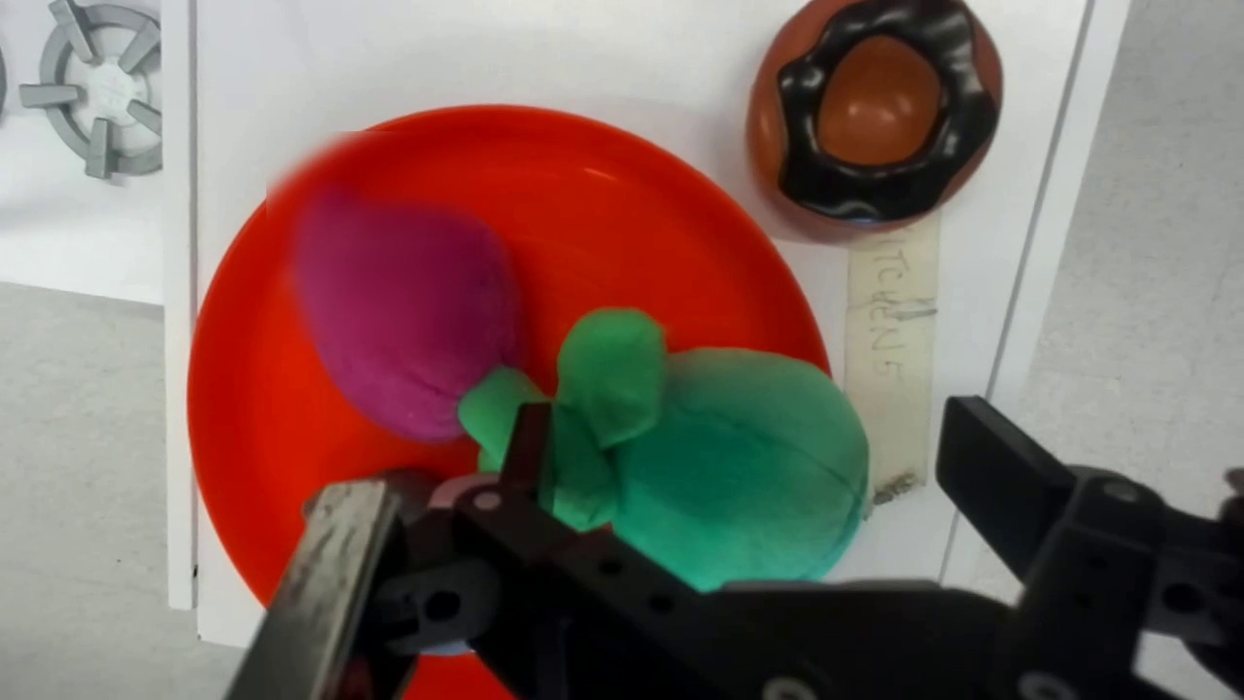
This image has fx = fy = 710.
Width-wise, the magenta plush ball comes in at six centimetres.
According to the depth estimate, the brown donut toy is seventeen centimetres from the camera.
